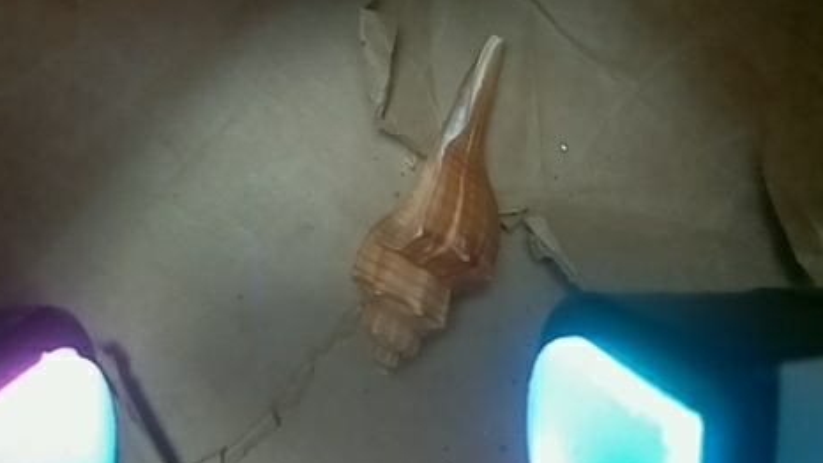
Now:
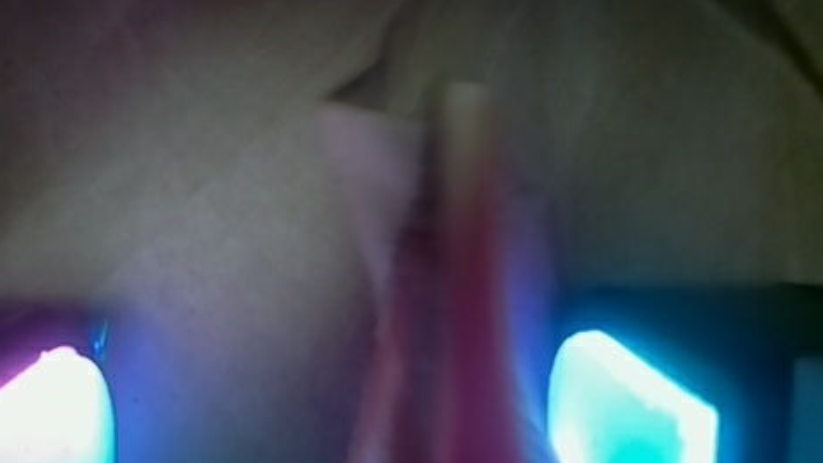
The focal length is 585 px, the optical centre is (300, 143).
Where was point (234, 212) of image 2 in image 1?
[296, 72]
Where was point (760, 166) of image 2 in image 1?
[521, 52]
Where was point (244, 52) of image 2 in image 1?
[300, 4]
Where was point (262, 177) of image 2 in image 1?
[307, 57]
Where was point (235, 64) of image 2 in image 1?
[296, 10]
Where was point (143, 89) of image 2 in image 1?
[258, 20]
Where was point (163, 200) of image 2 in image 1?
[266, 67]
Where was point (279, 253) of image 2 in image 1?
[315, 88]
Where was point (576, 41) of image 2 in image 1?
out of view
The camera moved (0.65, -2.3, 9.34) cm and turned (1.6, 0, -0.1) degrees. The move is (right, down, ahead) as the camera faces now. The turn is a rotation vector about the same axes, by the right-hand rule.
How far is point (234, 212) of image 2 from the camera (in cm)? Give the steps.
Same point in image 1: (296, 72)
Lens distortion: small
With the camera's turn undone = (296, 72) rotated by (-1.6, 0, 0.1) degrees = (296, 89)
Disparity in y = 89 - 212 = -123 px
Pixels from centre = 89 - 143 = -54 px
Depth = (focal length · move down - pixels from centre · move ahead) / disparity = (585 · (-2.3) - (-54) · 9.34) / (-123) = (-1345.5 - (-504.36)) / (-123) = -841.14 / (-123) = 6.8 cm
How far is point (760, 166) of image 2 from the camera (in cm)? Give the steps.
Same point in image 1: (521, 52)
Lens distortion: too large to triangulate
Estimated depth ≈ 6.4 cm
